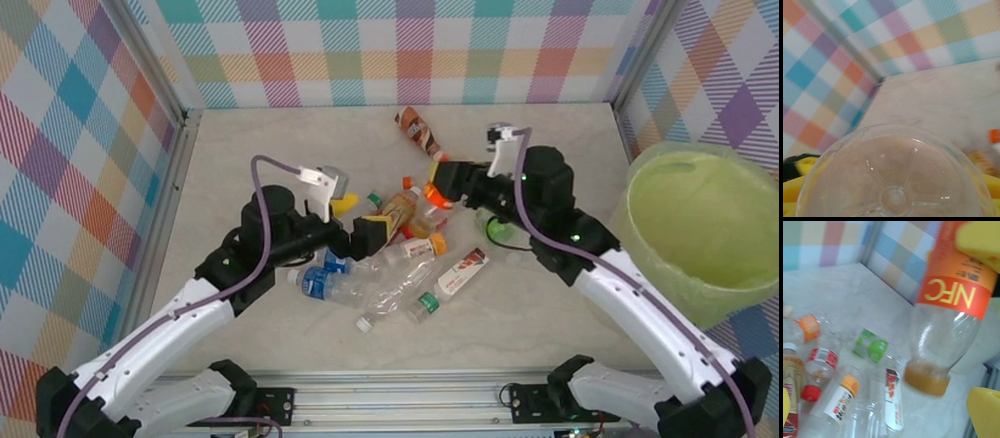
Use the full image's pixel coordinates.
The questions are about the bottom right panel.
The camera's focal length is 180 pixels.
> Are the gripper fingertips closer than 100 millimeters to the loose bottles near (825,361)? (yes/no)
no
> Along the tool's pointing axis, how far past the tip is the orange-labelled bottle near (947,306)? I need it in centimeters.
6 centimeters
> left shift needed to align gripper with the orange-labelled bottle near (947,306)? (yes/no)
no
